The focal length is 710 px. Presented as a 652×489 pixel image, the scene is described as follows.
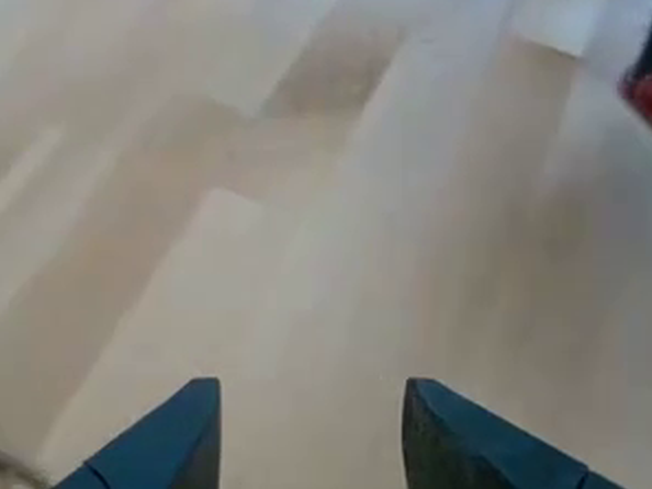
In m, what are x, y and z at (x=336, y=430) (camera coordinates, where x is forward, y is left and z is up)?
(0.288, -0.004, -0.076)

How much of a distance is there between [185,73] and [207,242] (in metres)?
0.112

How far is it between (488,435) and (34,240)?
0.937 ft

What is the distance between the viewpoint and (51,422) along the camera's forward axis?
0.908 ft

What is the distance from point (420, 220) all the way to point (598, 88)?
139 mm

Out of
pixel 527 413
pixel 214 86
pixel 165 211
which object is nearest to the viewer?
pixel 527 413

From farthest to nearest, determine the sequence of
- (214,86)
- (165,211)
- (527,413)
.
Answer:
(214,86)
(165,211)
(527,413)

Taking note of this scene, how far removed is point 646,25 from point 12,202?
369 mm

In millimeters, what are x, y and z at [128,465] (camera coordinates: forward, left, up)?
(72, 21, -23)

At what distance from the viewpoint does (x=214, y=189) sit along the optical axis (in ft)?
1.144

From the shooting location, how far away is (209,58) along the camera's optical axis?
0.398m

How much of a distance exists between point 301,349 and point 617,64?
9.97 inches

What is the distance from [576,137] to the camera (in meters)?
0.389

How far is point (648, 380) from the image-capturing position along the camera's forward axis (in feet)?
1.032

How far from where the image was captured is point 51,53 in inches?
15.34

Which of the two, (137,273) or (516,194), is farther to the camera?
(516,194)

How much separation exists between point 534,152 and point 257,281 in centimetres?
16.1

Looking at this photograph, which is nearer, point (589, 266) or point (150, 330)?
point (150, 330)

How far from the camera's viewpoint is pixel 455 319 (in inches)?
12.67

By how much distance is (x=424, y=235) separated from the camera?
0.345 m

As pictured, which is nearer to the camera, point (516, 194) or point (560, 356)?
point (560, 356)

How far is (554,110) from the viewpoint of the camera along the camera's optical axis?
0.398m

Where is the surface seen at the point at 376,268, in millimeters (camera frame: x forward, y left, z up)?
(332, -22, -12)
